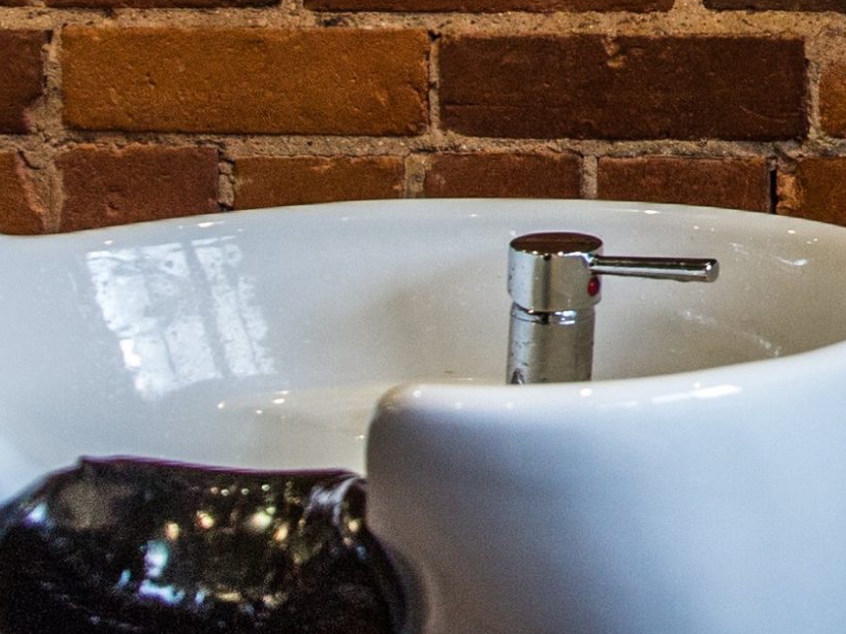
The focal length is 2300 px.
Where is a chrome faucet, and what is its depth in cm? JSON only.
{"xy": [571, 299], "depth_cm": 101.5}
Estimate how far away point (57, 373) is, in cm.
107.0
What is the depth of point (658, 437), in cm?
75.2
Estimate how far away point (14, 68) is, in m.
1.283
